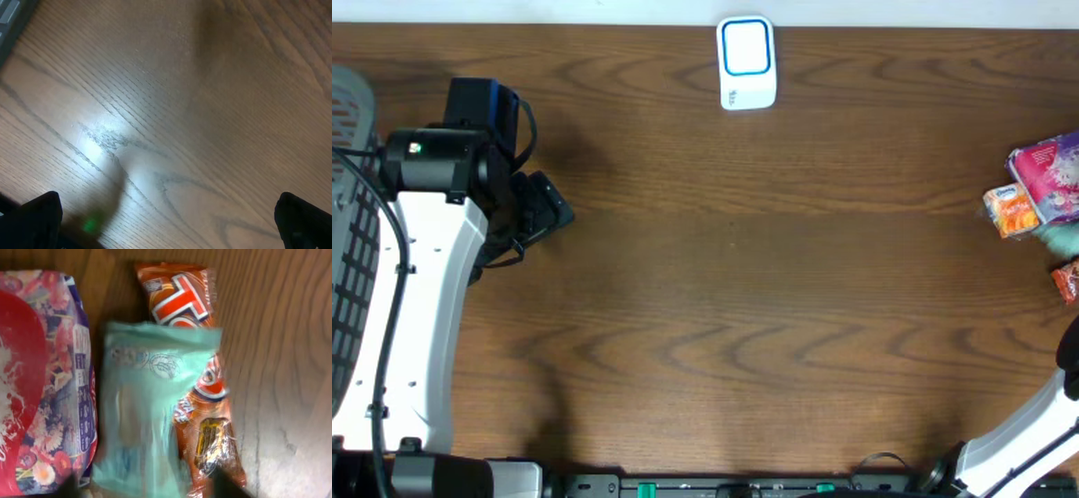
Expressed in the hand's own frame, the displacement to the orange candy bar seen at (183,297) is 29 mm right, 57 mm up and 113 mm forward.
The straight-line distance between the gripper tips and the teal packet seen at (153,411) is 76 mm.
